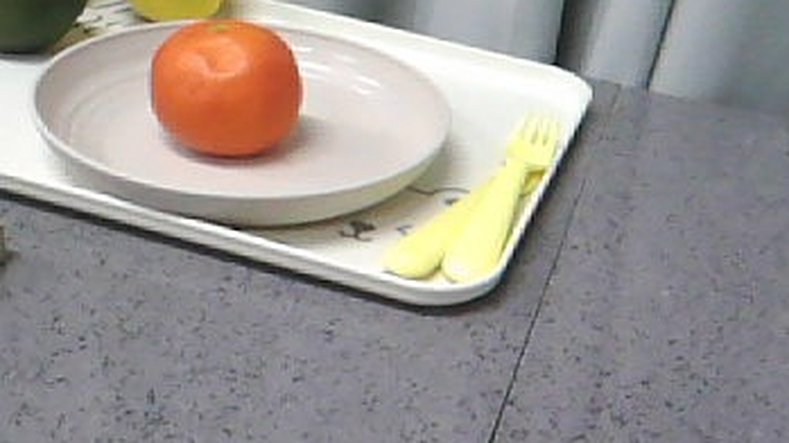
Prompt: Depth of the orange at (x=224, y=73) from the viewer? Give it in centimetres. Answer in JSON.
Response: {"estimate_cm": 49.9}

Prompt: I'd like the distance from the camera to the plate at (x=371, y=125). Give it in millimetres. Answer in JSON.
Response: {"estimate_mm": 583}

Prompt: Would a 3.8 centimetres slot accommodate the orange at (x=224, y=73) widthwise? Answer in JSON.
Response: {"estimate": false}

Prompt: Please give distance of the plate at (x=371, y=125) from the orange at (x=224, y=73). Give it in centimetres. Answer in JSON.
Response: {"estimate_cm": 10.4}

